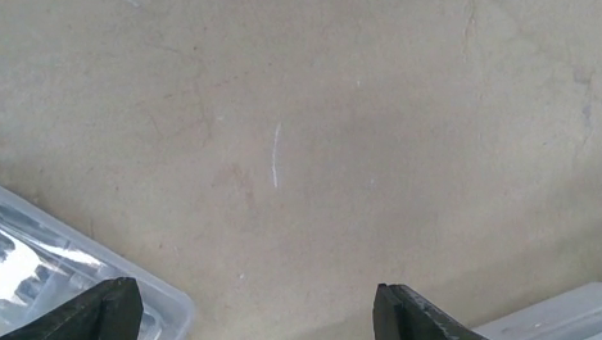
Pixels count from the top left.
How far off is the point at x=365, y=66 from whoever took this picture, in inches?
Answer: 12.9 inches
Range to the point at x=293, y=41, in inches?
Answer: 12.6 inches
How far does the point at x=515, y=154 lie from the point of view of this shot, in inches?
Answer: 13.6 inches
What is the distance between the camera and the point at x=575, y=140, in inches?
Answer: 13.9 inches
